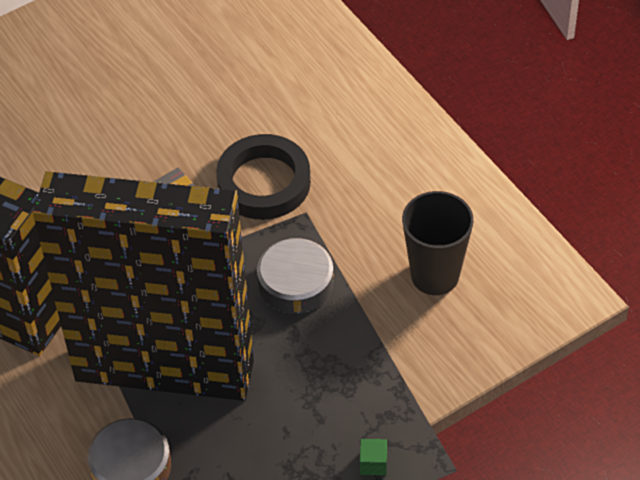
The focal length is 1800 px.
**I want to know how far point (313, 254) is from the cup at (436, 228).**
0.14 m

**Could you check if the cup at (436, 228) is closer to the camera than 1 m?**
no

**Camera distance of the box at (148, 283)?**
1.79 m

